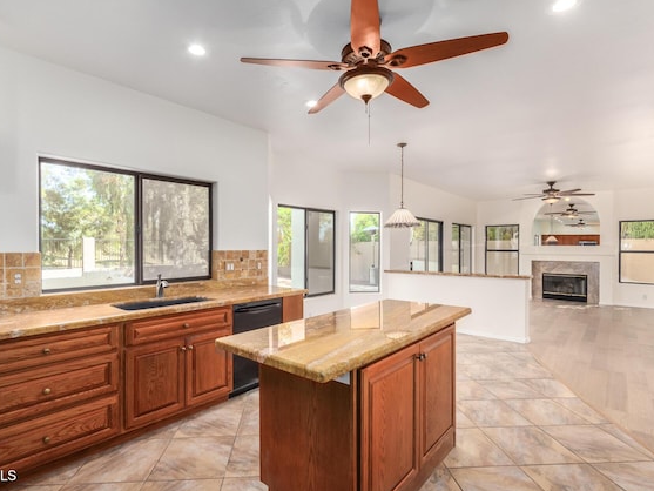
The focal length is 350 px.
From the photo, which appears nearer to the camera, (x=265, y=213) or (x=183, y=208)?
(x=183, y=208)

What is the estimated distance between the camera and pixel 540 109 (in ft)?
12.1

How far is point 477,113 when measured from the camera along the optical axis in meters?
3.76

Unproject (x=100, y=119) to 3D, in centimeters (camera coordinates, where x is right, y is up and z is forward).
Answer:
(-190, 106, 288)

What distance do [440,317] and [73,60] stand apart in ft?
10.5

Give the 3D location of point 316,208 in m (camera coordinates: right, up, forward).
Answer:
(-0.19, 0.62, 6.01)

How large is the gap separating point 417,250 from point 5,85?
23.6 feet

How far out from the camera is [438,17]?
7.10 ft

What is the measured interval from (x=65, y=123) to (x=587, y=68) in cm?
406

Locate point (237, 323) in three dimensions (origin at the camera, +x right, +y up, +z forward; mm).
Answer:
(-799, -696, 3112)

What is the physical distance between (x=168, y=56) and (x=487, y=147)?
13.8 ft

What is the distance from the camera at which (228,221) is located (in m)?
3.89

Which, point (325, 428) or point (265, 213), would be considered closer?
point (325, 428)

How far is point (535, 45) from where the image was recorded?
249cm

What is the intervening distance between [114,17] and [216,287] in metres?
2.42

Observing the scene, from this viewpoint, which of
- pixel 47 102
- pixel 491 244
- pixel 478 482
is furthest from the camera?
pixel 491 244

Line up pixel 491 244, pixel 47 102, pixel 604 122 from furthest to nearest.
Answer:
pixel 491 244 > pixel 604 122 > pixel 47 102

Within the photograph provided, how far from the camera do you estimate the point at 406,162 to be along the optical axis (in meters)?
5.90

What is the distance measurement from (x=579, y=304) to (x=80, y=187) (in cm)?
1020

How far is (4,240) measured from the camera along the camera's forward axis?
2376 mm

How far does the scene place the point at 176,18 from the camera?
2.12 metres

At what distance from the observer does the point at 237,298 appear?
10.2ft

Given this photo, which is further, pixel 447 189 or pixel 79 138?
pixel 447 189
